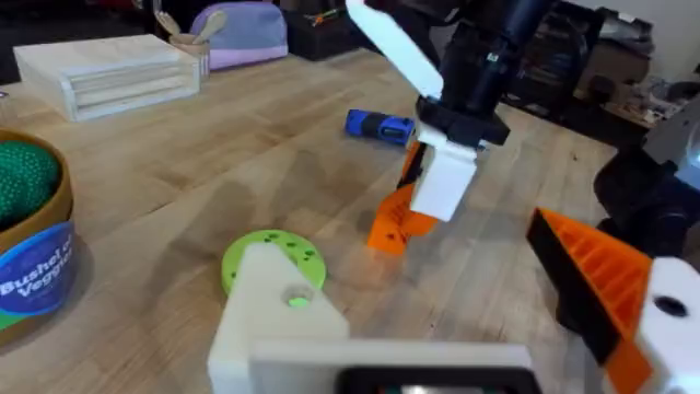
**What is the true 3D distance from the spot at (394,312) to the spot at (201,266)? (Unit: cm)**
17.5 cm

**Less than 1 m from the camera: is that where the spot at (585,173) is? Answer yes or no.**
Yes

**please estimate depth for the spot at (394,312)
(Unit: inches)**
14.1 in

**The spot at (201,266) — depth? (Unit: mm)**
350 mm

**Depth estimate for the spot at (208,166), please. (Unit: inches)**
18.4 in

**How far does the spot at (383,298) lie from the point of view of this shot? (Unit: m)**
0.368 m

